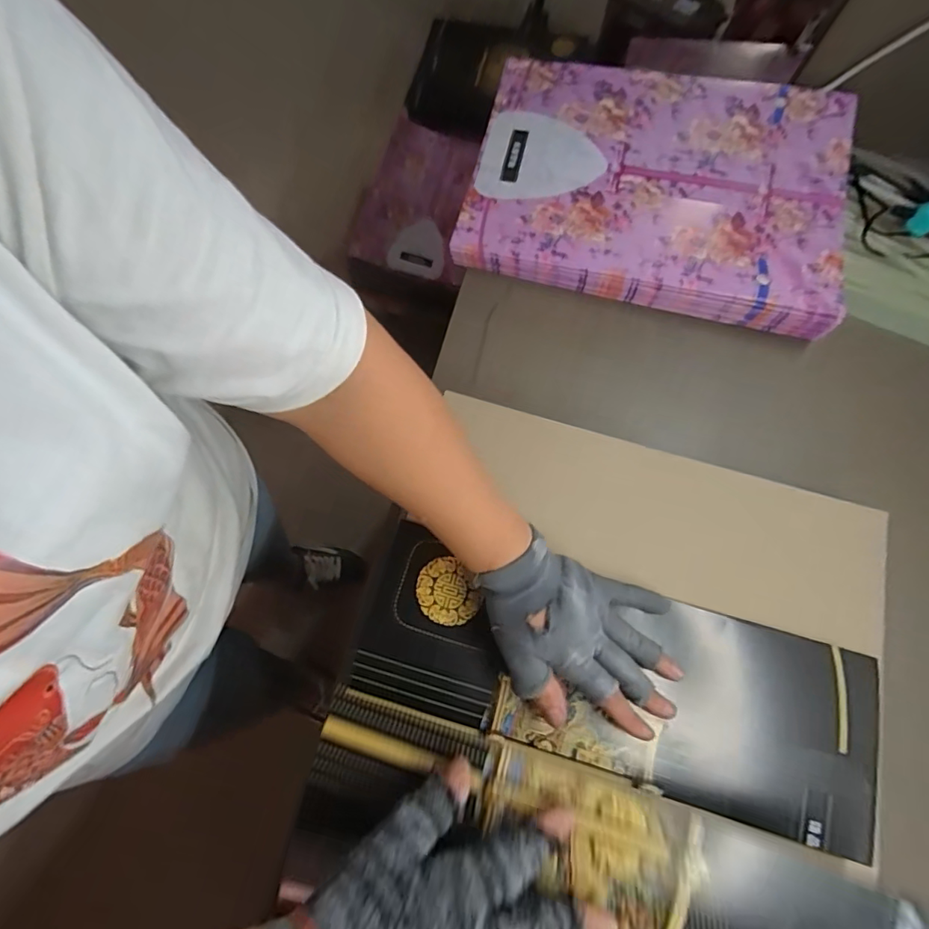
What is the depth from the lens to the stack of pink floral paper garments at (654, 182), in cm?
58.3
